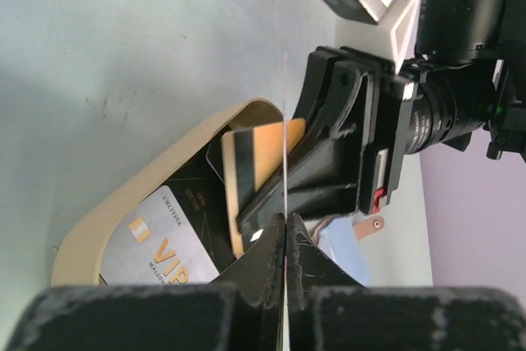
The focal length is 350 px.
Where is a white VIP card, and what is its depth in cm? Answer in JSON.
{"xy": [154, 254], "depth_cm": 17.5}
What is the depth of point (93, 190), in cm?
18.1
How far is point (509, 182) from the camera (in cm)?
84.6
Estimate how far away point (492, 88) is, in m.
0.26
